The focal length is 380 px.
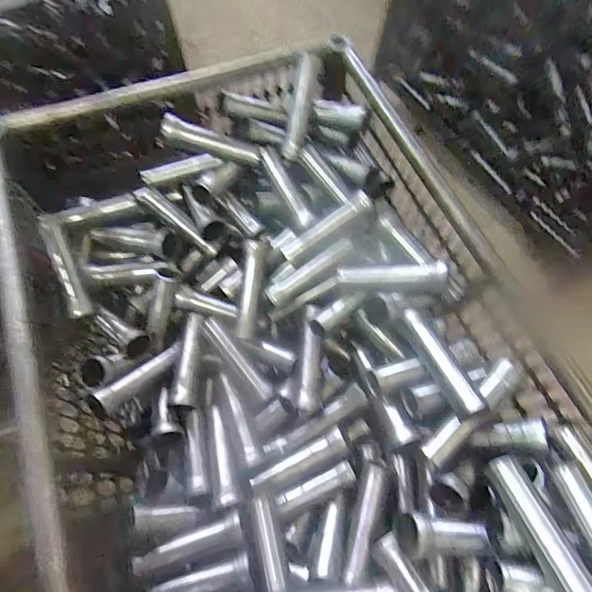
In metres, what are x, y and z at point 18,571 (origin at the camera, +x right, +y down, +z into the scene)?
(-0.678, 0.673, 0.929)

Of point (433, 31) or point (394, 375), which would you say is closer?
point (394, 375)

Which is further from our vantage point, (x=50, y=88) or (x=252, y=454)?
(x=50, y=88)

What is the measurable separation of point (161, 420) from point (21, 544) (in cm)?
63.8

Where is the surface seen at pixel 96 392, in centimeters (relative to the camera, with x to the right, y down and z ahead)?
(-34.6, 16.7, 65.9)

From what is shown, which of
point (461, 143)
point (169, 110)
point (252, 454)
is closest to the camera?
point (252, 454)

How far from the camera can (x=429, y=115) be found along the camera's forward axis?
136.4cm

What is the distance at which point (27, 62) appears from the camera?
849 millimetres

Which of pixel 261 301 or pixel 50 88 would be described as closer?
pixel 261 301

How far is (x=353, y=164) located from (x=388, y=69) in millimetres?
887

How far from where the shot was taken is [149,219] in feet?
2.654

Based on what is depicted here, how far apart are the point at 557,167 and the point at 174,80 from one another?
3.395 feet

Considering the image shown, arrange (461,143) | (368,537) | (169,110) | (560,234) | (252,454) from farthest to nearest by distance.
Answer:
(461,143) > (560,234) > (169,110) > (252,454) > (368,537)

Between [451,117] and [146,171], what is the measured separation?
1.021 meters

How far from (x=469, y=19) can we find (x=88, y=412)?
1.365m

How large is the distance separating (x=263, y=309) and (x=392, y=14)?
1180 mm

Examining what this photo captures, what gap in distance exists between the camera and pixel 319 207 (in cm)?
77.3

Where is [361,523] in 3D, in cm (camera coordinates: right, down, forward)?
(10.5, 36.3, 60.8)

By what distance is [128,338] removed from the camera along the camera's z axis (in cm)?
76.3

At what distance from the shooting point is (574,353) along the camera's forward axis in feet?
4.396

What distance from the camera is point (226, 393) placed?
727mm

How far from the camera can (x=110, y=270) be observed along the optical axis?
2.509 feet

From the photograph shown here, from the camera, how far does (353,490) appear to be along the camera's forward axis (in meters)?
0.646
